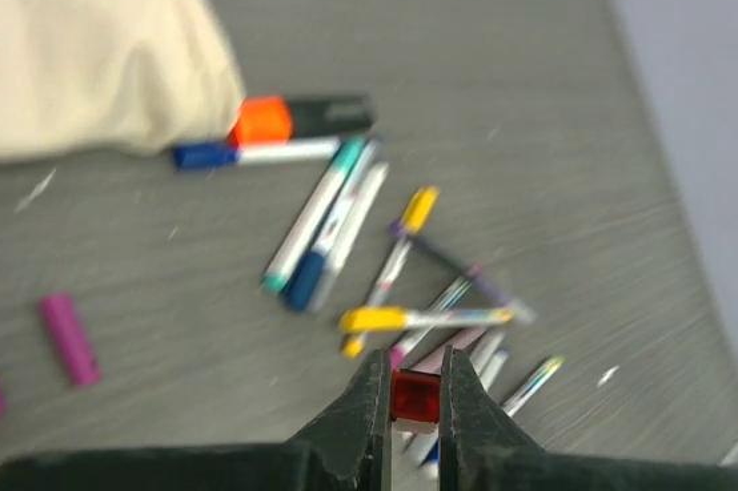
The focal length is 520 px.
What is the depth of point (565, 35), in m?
0.58
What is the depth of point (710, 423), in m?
0.59
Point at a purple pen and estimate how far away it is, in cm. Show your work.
Pixel: (59, 312)
Opposite edges: (52, 296), (88, 384)
Span in the image = sqrt((88 - 52)**2 + (384 - 296)**2) = 95 px
True span ~ 4.2 cm
Depth = focal length * true span / span in the image = 520 * 4.2 / 95 = 23.0 cm
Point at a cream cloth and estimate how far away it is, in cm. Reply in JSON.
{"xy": [117, 63], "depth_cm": 23.2}
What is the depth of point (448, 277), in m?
0.39
